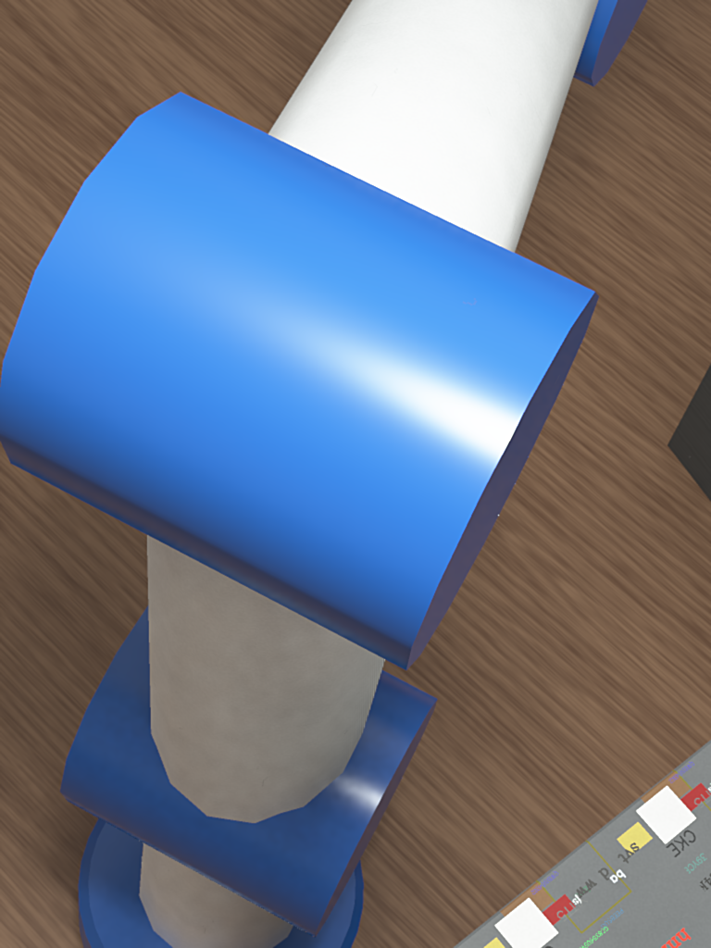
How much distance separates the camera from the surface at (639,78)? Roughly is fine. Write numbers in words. forty-one inches
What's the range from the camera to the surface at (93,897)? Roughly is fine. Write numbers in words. twenty-eight inches
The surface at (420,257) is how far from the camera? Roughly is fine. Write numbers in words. thirteen inches
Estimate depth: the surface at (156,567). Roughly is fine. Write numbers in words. seventeen inches
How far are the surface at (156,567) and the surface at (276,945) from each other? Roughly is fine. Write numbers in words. thirteen inches
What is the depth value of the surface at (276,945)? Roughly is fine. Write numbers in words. twenty-seven inches
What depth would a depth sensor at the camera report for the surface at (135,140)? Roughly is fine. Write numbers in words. fourteen inches
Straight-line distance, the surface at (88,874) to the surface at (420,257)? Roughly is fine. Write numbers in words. seventeen inches
